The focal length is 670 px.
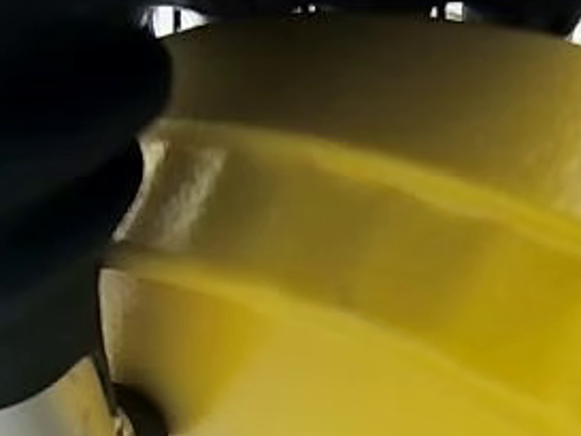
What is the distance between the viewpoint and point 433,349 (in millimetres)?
69

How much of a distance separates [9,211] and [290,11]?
0.050 meters

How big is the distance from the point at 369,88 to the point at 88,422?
7.4cm

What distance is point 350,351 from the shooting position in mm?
148

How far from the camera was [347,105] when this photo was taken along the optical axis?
0.082 m

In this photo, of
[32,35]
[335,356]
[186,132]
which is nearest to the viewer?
[32,35]

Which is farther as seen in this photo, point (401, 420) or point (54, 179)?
point (401, 420)

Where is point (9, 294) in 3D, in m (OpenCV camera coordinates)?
(-0.028, 0.008, 0.068)

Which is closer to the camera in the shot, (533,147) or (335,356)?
(533,147)

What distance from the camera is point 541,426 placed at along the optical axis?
0.226 feet

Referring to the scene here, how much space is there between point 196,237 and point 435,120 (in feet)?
0.108

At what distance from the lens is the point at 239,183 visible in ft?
0.285

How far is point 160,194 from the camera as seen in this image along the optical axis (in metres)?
0.091

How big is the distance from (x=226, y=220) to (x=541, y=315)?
0.132 ft

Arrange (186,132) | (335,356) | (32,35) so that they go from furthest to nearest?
1. (335,356)
2. (186,132)
3. (32,35)

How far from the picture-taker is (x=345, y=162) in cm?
8.0

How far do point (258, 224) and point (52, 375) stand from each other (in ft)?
0.116

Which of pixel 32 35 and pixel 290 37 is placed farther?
pixel 290 37

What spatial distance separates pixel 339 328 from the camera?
0.243 ft

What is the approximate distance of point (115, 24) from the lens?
2.58 inches

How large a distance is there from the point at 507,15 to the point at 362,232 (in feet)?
0.129

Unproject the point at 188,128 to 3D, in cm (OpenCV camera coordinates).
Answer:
(-1.3, -1.1, 9.0)

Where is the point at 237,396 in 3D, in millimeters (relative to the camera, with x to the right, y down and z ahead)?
(-14, 47, 174)
